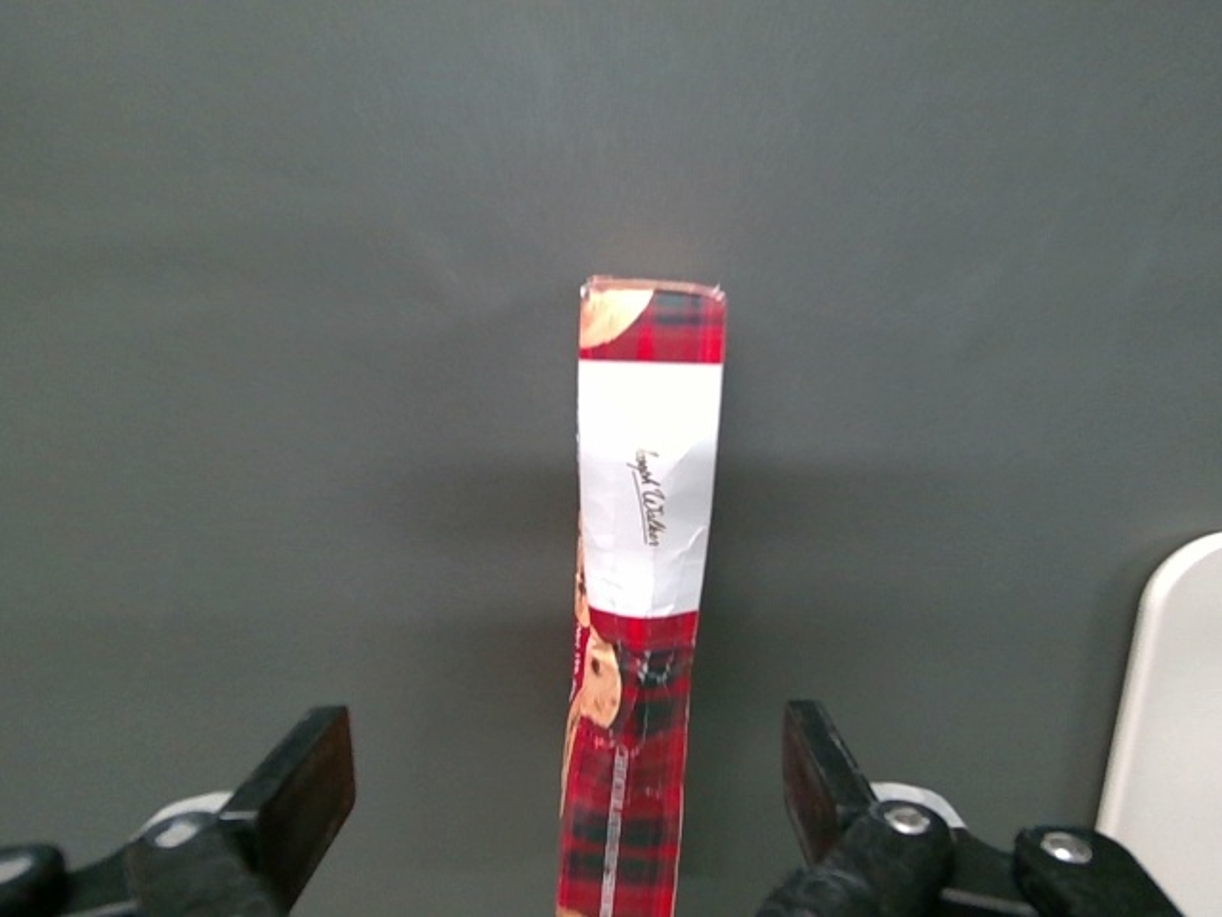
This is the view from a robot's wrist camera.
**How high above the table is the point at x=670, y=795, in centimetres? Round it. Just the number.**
8

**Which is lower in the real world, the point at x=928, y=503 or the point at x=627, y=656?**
point at x=928, y=503

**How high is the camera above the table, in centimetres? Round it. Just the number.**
30

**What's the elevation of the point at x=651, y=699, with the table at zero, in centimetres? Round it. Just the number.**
8

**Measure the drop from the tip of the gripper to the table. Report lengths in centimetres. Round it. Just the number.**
15

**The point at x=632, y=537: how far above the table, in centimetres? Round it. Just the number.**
8

